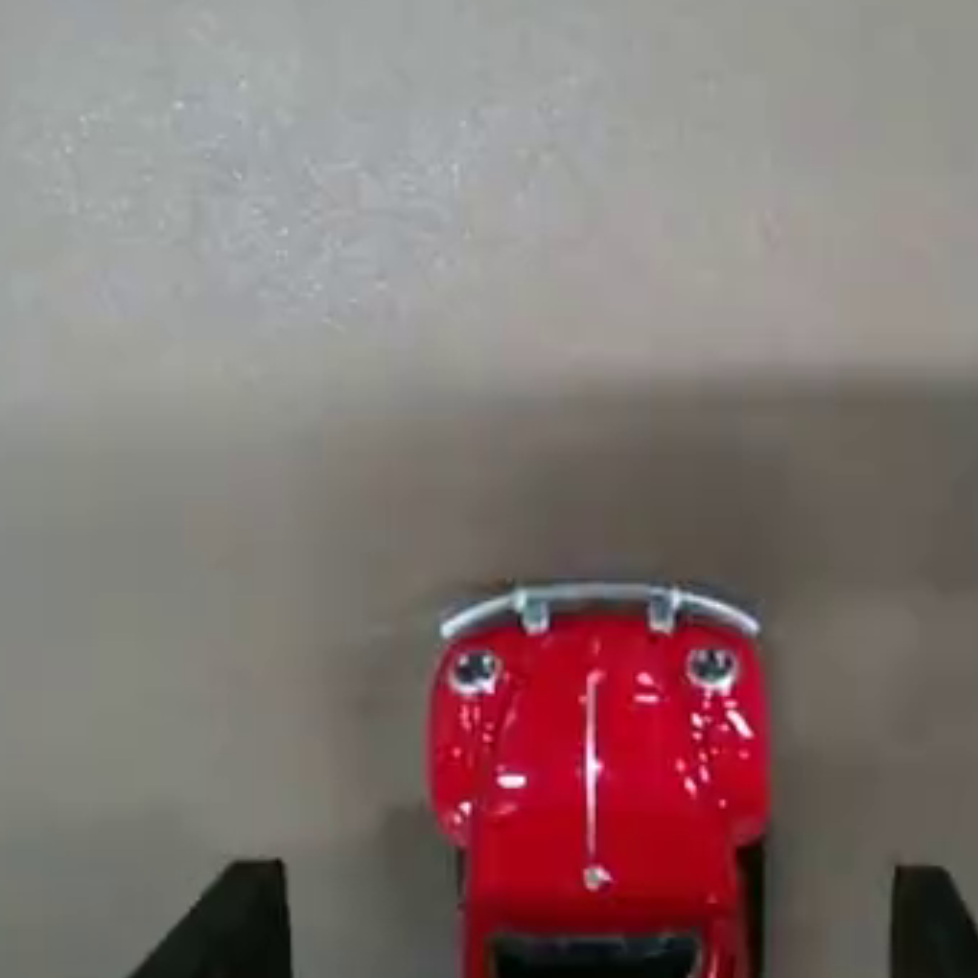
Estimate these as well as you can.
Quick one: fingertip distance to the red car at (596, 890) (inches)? 0.9 inches
